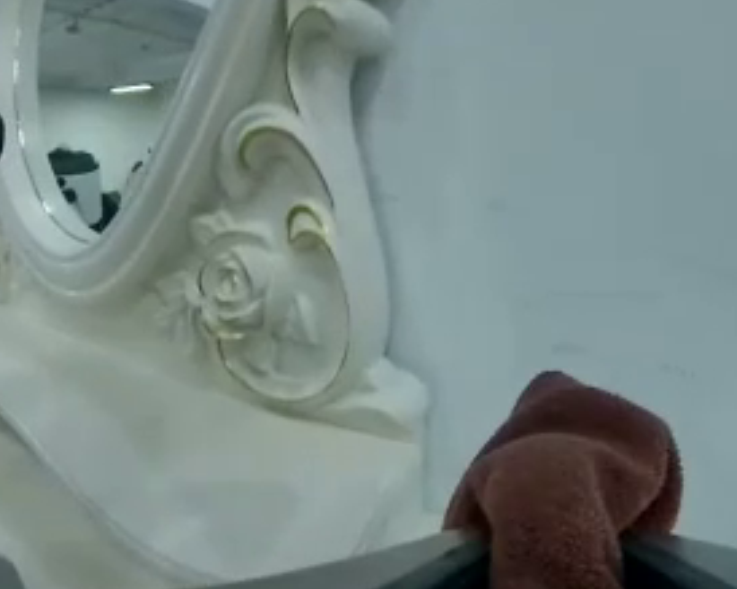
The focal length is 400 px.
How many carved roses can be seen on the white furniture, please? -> There is one carved rose.
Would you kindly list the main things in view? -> Mirror, carved white furniture, cloth, wall, gripper
Estimate depth: the point at (224, 307). I need it in cm. Reply in plain English. -> The camera sees the point at (224, 307) at a depth of 28.4 centimetres.
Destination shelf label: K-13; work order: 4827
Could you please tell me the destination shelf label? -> The destination shelf label is K-13.
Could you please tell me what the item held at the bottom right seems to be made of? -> It seems to be made of a soft, fuzzy fabric, like a towel.
